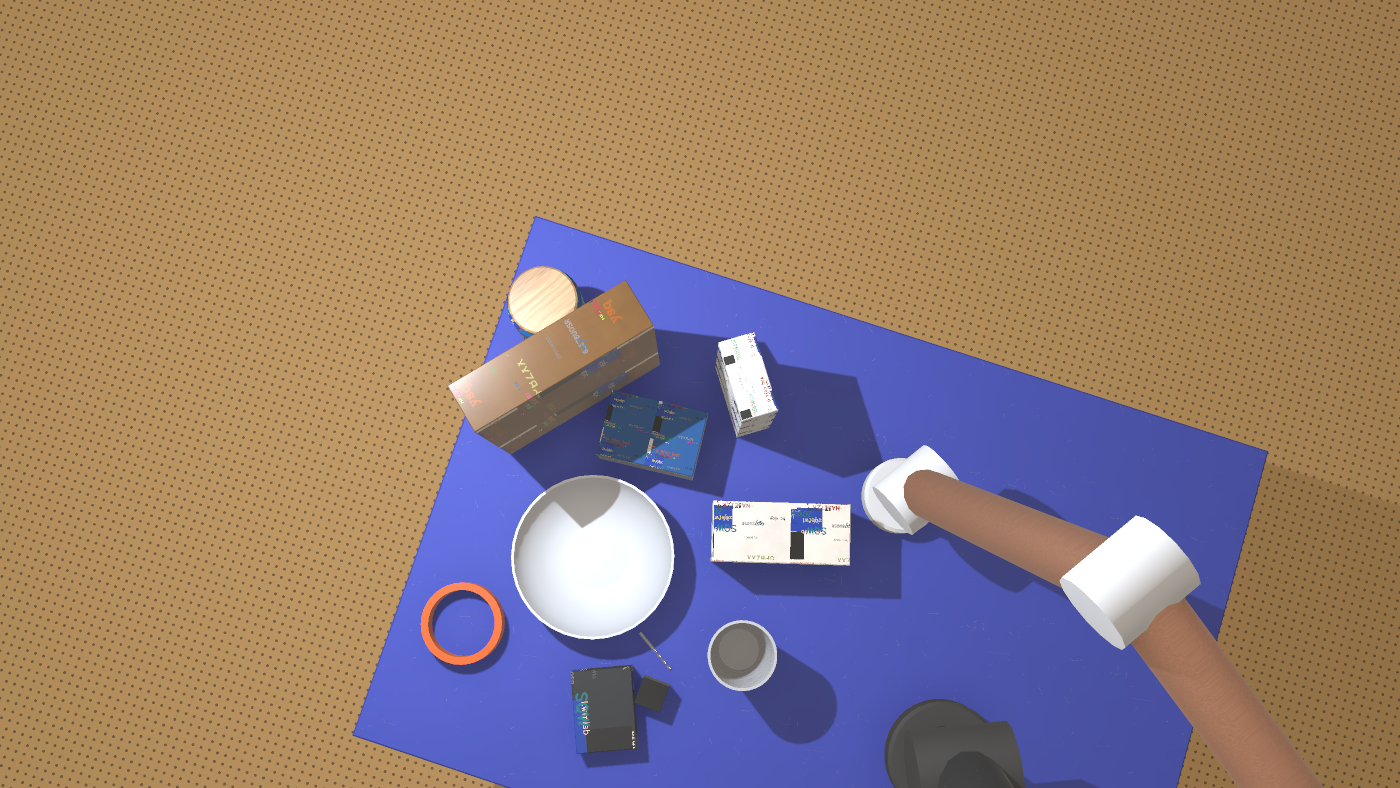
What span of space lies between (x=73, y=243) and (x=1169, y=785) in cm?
186.6

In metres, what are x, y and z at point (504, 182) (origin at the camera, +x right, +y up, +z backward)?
(-0.329, 0.356, -2.234)

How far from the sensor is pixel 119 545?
2.15m

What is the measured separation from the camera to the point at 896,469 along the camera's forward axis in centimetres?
141.7

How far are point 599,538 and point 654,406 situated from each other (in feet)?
0.57

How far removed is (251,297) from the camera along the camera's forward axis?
2206 mm

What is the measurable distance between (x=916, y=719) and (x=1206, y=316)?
105.7 centimetres

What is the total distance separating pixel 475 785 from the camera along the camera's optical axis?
2106mm

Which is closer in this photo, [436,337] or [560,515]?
[560,515]

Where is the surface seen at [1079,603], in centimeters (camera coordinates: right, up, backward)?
(27.7, -15.3, -97.0)

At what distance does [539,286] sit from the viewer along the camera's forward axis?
57.56 inches

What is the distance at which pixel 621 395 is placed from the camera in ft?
4.94

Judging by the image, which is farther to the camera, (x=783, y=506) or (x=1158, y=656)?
(x=783, y=506)

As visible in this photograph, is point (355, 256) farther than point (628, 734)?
Yes

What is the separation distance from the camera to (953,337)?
220.4 centimetres

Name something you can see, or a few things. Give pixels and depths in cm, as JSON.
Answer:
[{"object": "box", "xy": [559, 370], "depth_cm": 131.6}, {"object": "jar", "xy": [541, 299], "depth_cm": 146.0}]

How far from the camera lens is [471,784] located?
210.7 centimetres

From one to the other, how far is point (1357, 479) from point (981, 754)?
3.828 ft
